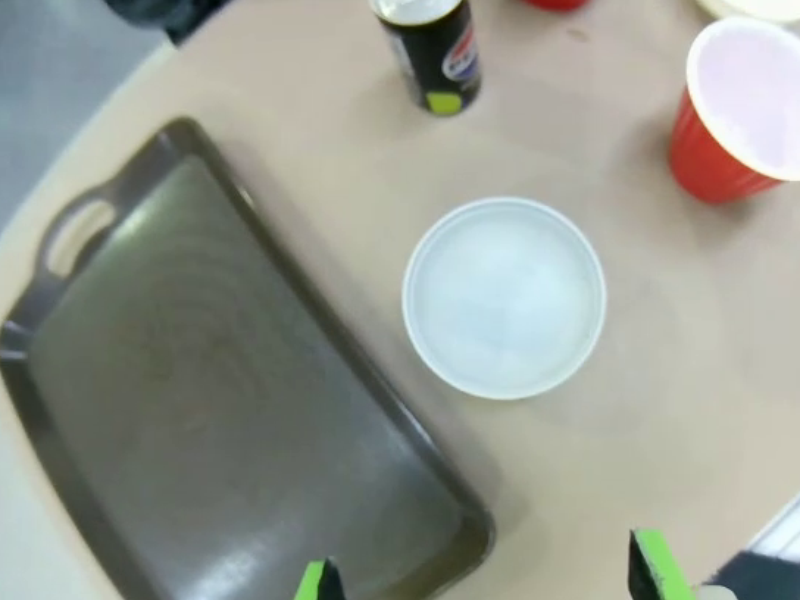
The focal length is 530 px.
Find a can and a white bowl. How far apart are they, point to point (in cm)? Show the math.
Can: pixel (428, 24), depth ≈ 24.0 cm
White bowl: pixel (505, 291), depth ≈ 33.9 cm
Offset across the image ≈ 13.9 cm
Depth offset = 33.9 − 24.0 = 9.9 cm
Distance = √(offset across the image² + depth offset²) = √(13.9² + 9.9²) = 17.1 cm
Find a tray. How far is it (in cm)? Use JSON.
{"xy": [222, 443], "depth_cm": 32.6}
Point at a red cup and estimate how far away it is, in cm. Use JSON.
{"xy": [762, 122], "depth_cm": 24.0}
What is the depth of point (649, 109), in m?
0.34
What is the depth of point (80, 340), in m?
0.33
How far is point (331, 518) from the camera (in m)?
0.33
